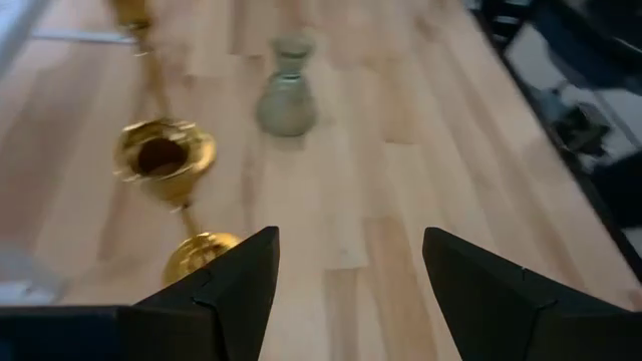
| the spot at [294, 238] depth value | 29 cm |
| camera depth of the spot at [361, 162] | 34 cm |
| distance from camera to the spot at [302, 330] | 25 cm |
| camera proximity the spot at [453, 194] vs the spot at [253, 293] | the spot at [253, 293] |
| est. distance the spot at [361, 162] to the spot at [62, 181] | 28 cm |
| the spot at [62, 181] distance from lens | 28 cm |
